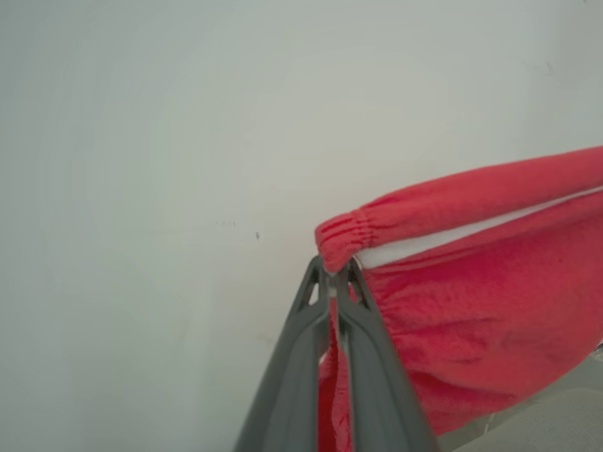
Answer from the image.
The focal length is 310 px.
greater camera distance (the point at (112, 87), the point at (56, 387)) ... point at (56, 387)
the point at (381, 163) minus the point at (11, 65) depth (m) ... 0.11
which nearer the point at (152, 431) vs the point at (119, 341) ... point at (119, 341)
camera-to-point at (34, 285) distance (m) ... 0.30
